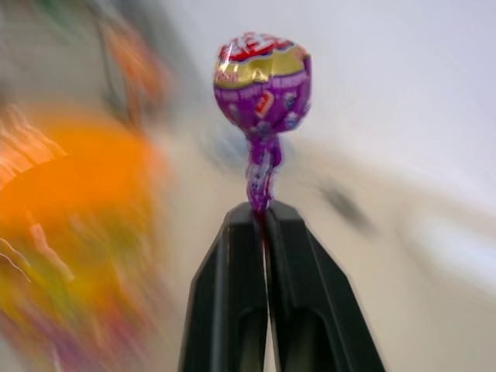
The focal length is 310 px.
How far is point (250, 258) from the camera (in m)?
0.07
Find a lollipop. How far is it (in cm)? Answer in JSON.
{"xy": [262, 79], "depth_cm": 7.9}
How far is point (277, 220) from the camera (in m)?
0.08
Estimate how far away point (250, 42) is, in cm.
8.5
